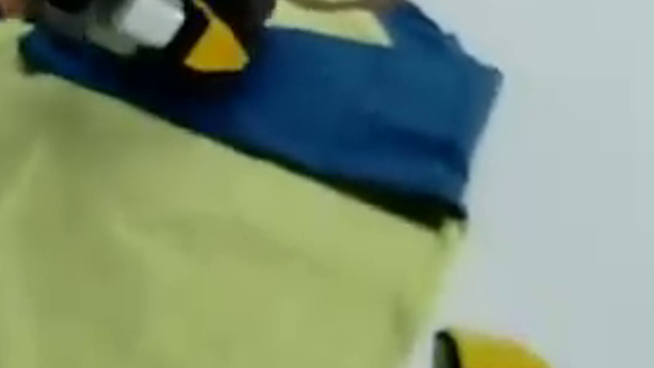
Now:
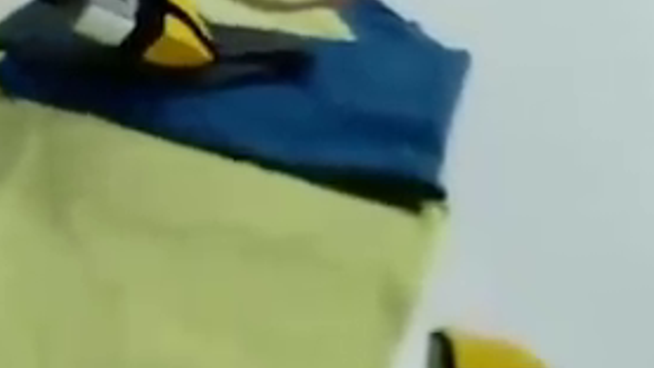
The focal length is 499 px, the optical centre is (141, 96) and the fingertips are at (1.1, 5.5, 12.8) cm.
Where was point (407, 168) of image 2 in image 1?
[430, 185]
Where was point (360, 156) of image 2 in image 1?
[384, 168]
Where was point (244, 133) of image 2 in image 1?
[270, 132]
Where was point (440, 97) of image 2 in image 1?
[468, 115]
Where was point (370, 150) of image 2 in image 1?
[395, 162]
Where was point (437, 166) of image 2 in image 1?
[461, 185]
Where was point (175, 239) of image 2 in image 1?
[192, 236]
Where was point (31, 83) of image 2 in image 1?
[58, 60]
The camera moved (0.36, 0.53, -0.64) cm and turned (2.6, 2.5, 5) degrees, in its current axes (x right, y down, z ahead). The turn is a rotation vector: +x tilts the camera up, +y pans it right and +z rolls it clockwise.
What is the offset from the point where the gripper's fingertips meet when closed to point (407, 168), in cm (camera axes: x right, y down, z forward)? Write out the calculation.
Match in image 1: (430, 185)
Lens distortion: large, but it mostly cancels out here
With the camera's turn undone = (430, 185) rotated by (-2.6, -2.5, -5) degrees = (411, 182)
Parallax in y = 182 - 168 = 14 px
Pixels from centre = 182 - 96 = 86 px
Depth = (focal length * move down - pixels from centre * move ahead) / parallax = (499 * 0.53 - 86 * (-0.64)) / 14 = (264.47 - (-55.04)) / 14 = 319.51 / 14 = 22.8 cm
Right of the camera: about 13.6 cm
Down from the camera: about 3.7 cm
Offset = (right, down, depth) - fingertips = (13.6, 3.7, 22.8) - (1.1, 5.5, 12.8) = (12.5, -1.8, 10.0) cm
Would the fingertips close on that exact spot? no
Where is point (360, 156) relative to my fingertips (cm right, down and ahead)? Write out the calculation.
Match in image 1: (384, 168)
Lens distortion: large, but it mostly cancels out here
With the camera's turn undone = (384, 168) rotated by (-2.6, -2.5, -5) degrees = (365, 169)
Parallax in y = 169 - 156 = 13 px
Pixels from centre = 169 - 96 = 73 px
Depth = (focal length * move down - pixels from centre * move ahead) / parallax = (499 * 0.53 - 73 * (-0.64)) / 13 = (264.47 - (-46.72)) / 13 = 311.19 / 13 = 23.9 cm
Right of the camera: about 11.3 cm
Down from the camera: about 3.1 cm
Offset = (right, down, depth) - fingertips = (11.3, 3.1, 23.9) - (1.1, 5.5, 12.8) = (10.2, -2.4, 11.1) cm
Would the fingertips close on that exact spot? no
